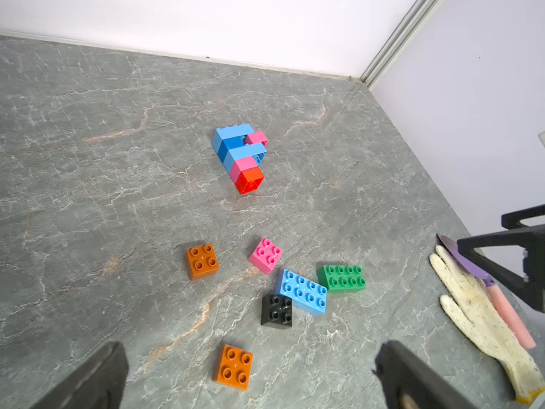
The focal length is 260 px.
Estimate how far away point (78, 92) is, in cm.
38.3
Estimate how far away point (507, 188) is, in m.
0.550
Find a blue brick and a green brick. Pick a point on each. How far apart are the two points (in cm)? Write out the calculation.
Blue brick: pixel (307, 293), depth: about 33.4 cm
Green brick: pixel (338, 276), depth: about 36.3 cm
Gap in the image plane: about 5.1 cm
Depth gap = 36.3 - 33.4 = 2.9 cm
Distance = sqrt(gap in the image plane^2 + depth gap^2) = sqrt(5.1^2 + 2.9^2) = 5.9 cm
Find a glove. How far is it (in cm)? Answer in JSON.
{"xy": [470, 311], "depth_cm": 44.3}
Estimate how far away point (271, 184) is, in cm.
43.2
